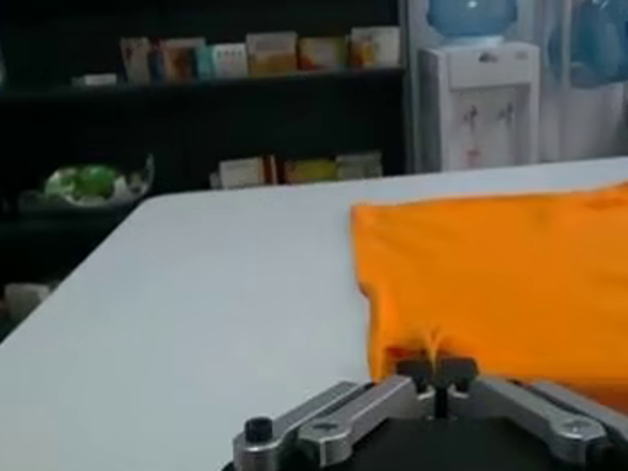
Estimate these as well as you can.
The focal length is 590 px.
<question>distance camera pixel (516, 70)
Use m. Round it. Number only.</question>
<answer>1.5</answer>
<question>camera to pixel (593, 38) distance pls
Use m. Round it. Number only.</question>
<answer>1.5</answer>
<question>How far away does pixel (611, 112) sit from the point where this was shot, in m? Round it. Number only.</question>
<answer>1.9</answer>
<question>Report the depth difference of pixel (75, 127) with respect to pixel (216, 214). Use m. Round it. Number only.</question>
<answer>1.3</answer>
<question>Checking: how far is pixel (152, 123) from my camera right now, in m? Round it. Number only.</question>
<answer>1.9</answer>
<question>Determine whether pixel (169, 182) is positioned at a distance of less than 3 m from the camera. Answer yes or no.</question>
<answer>yes</answer>
